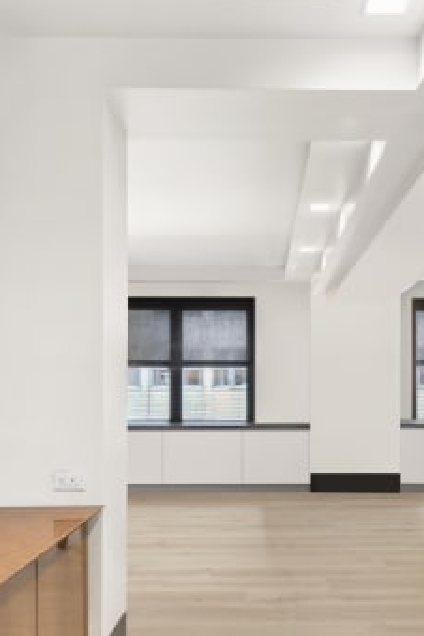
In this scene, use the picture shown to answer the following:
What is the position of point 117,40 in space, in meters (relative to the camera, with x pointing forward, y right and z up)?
(3.52, -0.35, 1.02)

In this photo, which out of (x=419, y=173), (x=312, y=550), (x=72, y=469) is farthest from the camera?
(x=312, y=550)

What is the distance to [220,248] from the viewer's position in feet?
31.9

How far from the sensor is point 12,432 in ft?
11.7

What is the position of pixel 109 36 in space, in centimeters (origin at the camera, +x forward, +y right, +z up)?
(352, -37, 103)

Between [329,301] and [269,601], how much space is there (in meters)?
5.85

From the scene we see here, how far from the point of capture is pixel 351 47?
3.64 m

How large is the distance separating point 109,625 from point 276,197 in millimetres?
4399

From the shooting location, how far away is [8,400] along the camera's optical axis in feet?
11.7

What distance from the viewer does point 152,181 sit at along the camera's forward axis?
691 centimetres

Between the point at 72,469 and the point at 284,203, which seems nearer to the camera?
the point at 72,469

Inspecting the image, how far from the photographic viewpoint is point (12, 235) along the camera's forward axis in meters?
3.65

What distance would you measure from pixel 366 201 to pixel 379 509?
4546 millimetres

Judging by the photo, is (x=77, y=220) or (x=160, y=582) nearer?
(x=77, y=220)

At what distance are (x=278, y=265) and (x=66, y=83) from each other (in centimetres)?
733

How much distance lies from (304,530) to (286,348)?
399 centimetres

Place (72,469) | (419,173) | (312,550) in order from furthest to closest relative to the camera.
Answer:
(312,550), (419,173), (72,469)

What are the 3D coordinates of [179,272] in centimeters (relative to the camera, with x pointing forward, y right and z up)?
(1128, -39, 53)

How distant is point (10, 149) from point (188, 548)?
165 inches

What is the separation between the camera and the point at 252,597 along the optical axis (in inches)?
212

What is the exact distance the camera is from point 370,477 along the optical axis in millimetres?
10698

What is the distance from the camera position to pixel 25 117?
12.1 ft

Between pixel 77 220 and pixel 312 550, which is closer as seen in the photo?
pixel 77 220
